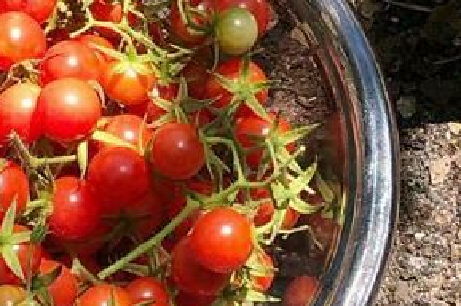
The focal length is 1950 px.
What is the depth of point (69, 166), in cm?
42.4
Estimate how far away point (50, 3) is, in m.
0.427
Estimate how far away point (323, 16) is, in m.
0.443
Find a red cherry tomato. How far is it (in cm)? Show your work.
Position in the image: (75, 211)
Edge pixels: (69, 177), (80, 243)
Apparent size = √((80 − 69)² + (243 − 177)²) = 67 px
Physical size ≈ 1.4 cm
Depth = focal length × physical size / apparent size = 1950 × 1.4 / 67 = 40.7 cm
